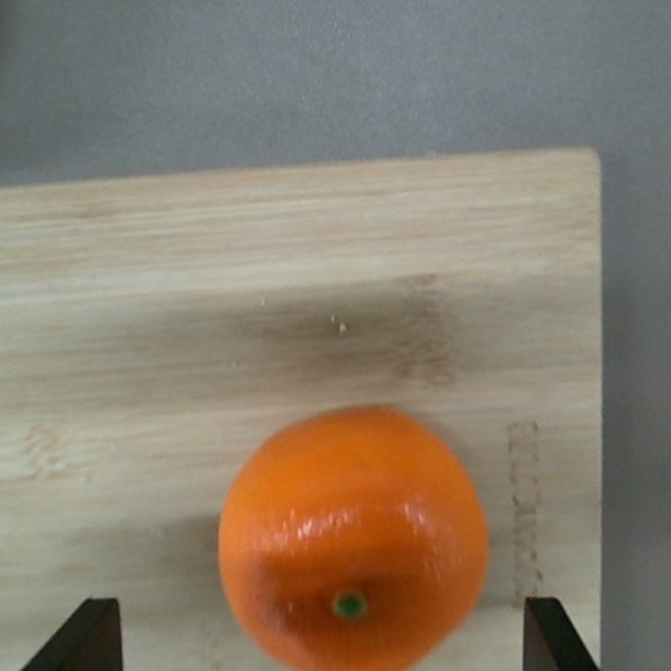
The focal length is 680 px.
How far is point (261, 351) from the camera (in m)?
0.213
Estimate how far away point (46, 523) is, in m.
0.222
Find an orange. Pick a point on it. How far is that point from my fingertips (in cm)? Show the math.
Where the fingertips would meet: at (323, 612), depth ≈ 16.4 cm
Orange: at (354, 541), depth ≈ 16.7 cm
Forward = object depth - fingertip depth = 16.7 - 16.4 = 0.3 cm
Right of the fingertips ≈ 0.7 cm
Down from the fingertips ≈ -1.7 cm
Distance = √(forward² + right² + down²) = √(0.3² + 0.7² + (-1.7)²) = 1.9 cm
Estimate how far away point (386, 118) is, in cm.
21.4
